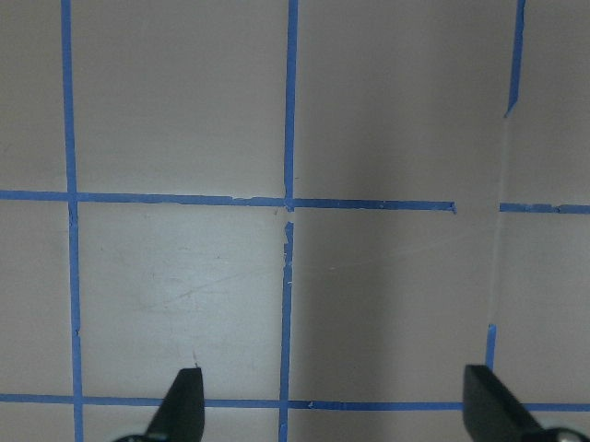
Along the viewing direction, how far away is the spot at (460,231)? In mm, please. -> The spot at (460,231) sits about 481 millimetres away.
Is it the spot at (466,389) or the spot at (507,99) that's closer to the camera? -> The spot at (466,389) is closer to the camera.
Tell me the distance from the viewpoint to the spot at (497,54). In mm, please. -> It's 458 millimetres away.
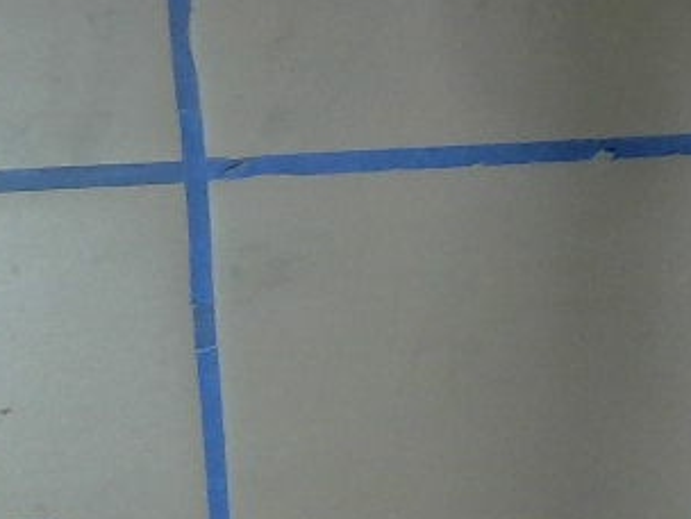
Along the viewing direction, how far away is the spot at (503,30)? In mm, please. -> The spot at (503,30) sits about 433 millimetres away.
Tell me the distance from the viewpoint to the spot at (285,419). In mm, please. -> It's 492 millimetres away.
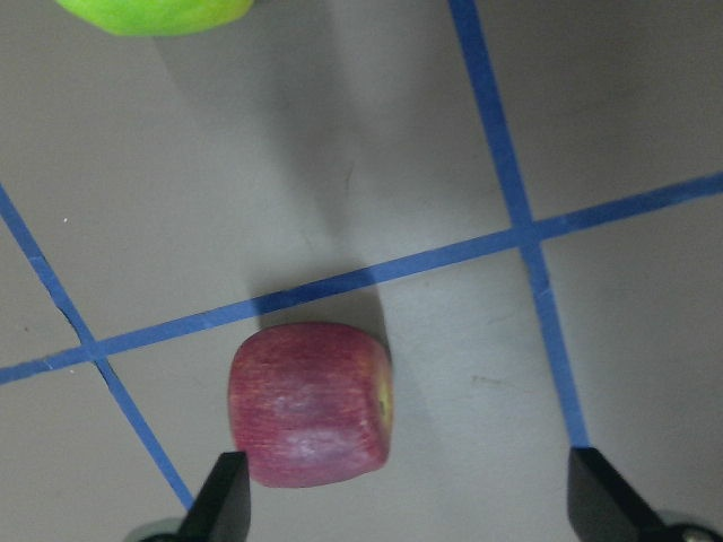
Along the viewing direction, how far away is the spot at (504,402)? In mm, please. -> The spot at (504,402) sits about 251 millimetres away.
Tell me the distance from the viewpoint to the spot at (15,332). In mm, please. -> It's 253 millimetres away.
